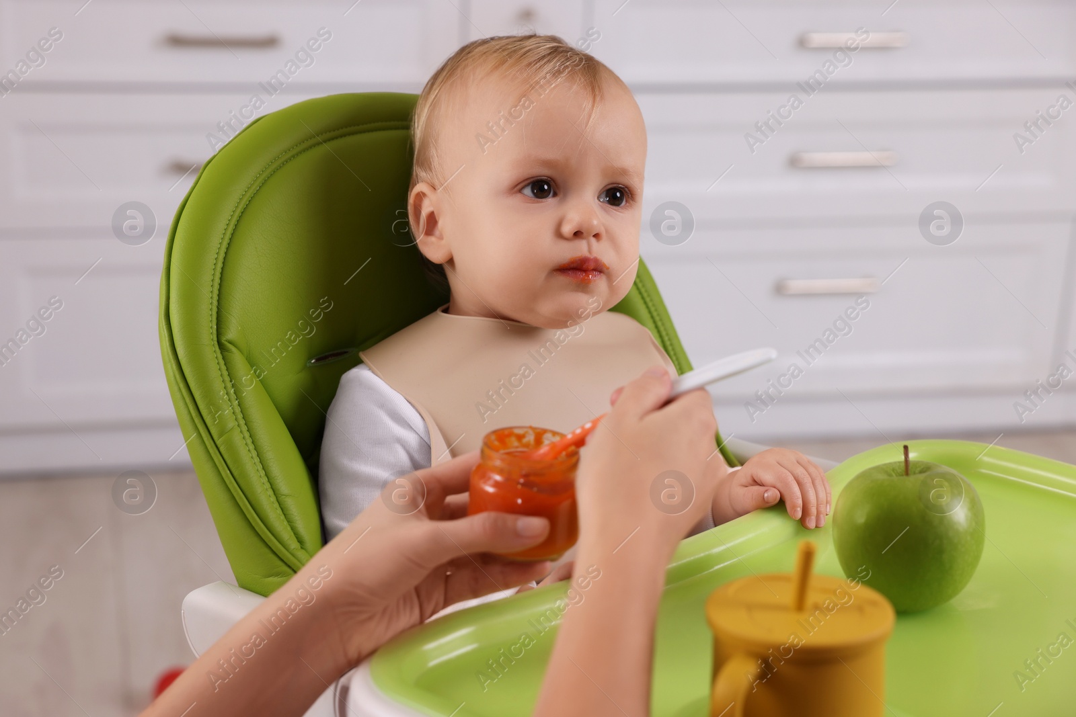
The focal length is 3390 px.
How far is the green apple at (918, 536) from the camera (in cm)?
212.1
